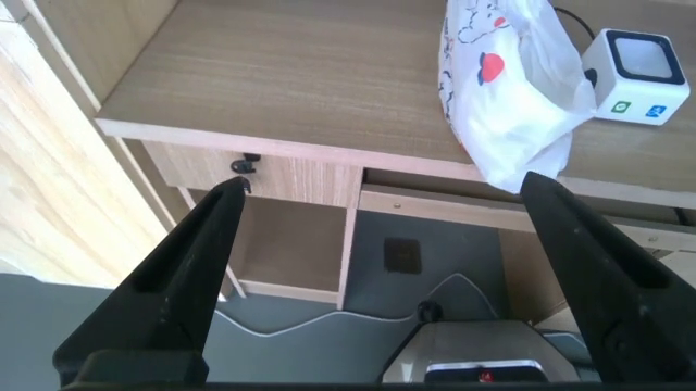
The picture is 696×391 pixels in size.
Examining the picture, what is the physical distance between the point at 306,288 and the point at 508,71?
73.8 centimetres

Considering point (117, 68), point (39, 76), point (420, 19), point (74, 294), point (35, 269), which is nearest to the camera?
point (39, 76)

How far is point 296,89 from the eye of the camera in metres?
0.47

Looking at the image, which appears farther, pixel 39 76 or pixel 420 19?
pixel 420 19

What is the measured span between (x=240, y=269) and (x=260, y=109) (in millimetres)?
596

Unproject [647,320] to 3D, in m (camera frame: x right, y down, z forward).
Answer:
(0.064, 0.025, 0.074)

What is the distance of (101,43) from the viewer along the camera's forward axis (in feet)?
1.39

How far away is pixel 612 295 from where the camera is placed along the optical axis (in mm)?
84

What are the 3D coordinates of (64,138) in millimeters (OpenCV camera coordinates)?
(-359, -81, 465)

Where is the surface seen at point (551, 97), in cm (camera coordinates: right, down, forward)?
(26.4, -13.1, 44.7)

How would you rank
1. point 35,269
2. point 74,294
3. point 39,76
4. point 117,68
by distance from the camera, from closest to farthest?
point 39,76 < point 117,68 < point 35,269 < point 74,294

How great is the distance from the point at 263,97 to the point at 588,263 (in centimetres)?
42.6

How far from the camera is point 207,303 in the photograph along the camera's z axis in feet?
0.33

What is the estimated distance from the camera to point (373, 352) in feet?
3.15

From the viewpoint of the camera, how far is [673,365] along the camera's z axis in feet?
0.22

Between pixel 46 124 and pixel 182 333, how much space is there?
1.656 feet

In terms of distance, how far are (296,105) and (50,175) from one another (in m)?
0.40

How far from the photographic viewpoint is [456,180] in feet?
1.66

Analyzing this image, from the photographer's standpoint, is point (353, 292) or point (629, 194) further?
point (353, 292)

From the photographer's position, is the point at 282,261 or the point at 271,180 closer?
the point at 271,180

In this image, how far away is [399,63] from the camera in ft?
1.68

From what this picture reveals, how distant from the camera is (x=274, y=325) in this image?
99.2cm

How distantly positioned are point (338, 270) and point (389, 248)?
9.34 inches
